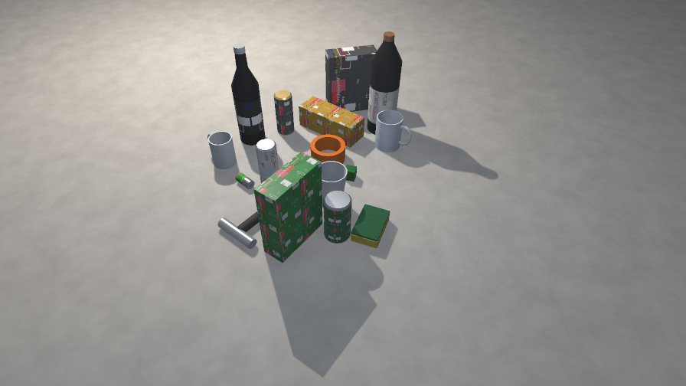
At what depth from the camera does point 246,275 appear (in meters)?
1.019

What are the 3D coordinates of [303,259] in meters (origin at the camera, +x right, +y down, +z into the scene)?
(-0.093, 0.156, 1.055)

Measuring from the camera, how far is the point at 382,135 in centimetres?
131.2

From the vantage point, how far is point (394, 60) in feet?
4.081

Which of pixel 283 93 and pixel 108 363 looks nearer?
pixel 108 363

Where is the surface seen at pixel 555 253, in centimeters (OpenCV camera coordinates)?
(51.1, 14.6, 107.8)

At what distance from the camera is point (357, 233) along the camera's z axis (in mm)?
1071

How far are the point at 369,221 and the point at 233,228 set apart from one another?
12.98 inches

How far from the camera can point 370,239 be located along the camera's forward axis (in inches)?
41.92

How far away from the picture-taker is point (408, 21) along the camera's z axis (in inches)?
79.95

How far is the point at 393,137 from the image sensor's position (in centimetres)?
131.1

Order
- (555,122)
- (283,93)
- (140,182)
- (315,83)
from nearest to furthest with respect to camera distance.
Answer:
(140,182) < (283,93) < (555,122) < (315,83)

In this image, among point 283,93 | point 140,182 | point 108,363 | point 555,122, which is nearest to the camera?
point 108,363

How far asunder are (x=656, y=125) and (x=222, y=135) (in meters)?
1.386

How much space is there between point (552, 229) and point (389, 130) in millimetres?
506

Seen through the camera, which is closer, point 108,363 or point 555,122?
point 108,363

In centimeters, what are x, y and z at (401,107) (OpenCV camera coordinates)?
(19.9, -29.0, 152.3)

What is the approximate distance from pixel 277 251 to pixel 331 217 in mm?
146

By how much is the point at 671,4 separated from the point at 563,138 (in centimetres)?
145.8

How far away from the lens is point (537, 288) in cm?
100.7

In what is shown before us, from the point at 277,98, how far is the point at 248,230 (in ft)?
1.382

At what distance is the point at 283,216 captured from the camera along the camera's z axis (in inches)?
37.69

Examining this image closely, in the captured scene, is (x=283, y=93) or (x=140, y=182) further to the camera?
(x=283, y=93)
